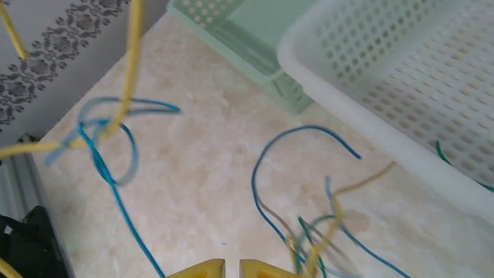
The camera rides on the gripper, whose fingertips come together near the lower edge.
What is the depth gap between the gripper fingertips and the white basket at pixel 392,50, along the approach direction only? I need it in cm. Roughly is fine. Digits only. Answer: 28
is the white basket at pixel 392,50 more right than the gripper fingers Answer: yes
